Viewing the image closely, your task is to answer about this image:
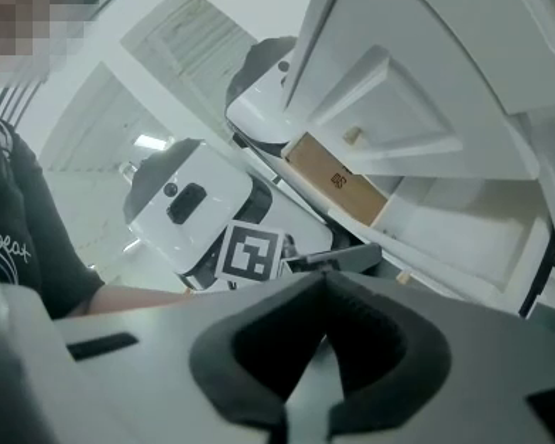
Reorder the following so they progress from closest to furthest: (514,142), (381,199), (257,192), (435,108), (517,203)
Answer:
(514,142) → (435,108) → (517,203) → (381,199) → (257,192)

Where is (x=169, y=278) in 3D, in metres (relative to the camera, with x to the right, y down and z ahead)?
(-2.752, 1.502, 5.518)

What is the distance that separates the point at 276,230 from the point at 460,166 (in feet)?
0.676

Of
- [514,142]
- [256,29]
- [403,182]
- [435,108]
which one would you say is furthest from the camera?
[256,29]

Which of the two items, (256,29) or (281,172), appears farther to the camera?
(256,29)

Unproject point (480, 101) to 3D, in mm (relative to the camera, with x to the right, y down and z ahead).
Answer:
(135, -75, 87)

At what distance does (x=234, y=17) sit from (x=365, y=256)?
1.890 m

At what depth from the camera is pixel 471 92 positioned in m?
0.087

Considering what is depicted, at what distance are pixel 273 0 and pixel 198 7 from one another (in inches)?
63.37

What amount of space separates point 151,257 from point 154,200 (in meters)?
5.604

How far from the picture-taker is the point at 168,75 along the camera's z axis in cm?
234.8

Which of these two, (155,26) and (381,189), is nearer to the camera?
(381,189)

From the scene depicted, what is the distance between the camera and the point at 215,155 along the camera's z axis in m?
0.892

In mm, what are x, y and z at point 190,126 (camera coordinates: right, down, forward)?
(-672, -672, 1488)

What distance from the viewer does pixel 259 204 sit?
2.909ft

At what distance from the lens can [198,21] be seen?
1826mm

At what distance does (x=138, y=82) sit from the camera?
138.2 cm

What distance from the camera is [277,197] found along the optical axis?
0.941 m

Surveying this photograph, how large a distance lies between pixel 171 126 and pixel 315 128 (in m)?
1.497

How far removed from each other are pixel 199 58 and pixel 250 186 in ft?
9.333

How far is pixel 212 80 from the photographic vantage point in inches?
126.77

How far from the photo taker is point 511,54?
0.150 feet
